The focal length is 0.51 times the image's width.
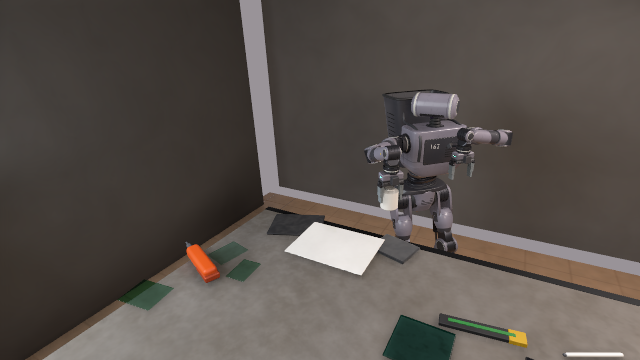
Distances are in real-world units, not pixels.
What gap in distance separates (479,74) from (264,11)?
7.460ft

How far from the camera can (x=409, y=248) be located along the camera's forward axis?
1.64 m

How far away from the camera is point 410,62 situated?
300.5cm

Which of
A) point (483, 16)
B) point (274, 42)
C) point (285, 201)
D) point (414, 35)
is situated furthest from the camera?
point (285, 201)

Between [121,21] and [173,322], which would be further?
[121,21]

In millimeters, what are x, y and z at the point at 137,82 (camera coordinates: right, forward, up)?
(-1310, 2395, 700)

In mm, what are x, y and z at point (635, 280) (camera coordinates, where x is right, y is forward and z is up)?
(2351, 2486, -749)

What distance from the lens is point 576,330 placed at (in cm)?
117.6

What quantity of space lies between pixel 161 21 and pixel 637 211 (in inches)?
152.83

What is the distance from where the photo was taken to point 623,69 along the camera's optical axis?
2.31 metres

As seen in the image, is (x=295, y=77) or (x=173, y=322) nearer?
(x=173, y=322)

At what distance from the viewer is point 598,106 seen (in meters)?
2.45

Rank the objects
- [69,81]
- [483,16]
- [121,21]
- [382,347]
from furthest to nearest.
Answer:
1. [483,16]
2. [121,21]
3. [69,81]
4. [382,347]

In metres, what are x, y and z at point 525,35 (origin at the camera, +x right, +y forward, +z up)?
(1.553, 2.520, 1.092)

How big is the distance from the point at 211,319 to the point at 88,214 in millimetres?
1523

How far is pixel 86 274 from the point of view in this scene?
2305 mm

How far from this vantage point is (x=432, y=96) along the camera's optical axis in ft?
5.91

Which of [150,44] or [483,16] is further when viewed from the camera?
[483,16]

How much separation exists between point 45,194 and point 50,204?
7.0cm

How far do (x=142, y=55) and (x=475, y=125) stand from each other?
2719 mm

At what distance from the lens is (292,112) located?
3851 mm

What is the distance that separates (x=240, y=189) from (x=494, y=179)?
2466 millimetres

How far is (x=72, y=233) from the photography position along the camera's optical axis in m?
2.19
